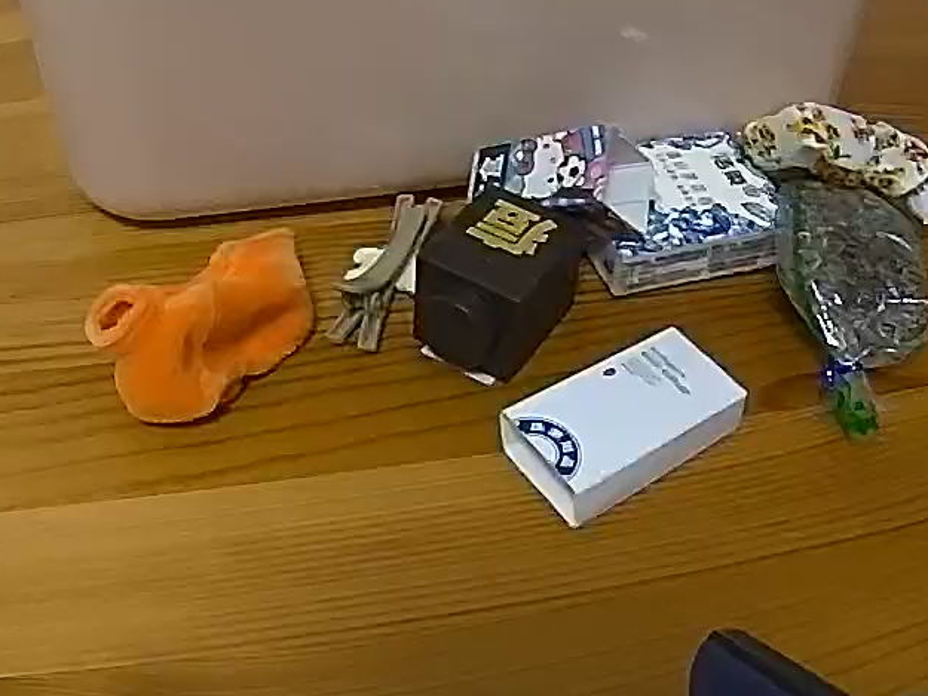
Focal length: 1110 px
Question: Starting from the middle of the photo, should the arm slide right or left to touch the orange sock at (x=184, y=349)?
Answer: Left

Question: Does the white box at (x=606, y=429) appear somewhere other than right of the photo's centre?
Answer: No

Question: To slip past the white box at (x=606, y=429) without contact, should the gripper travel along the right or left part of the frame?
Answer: Left

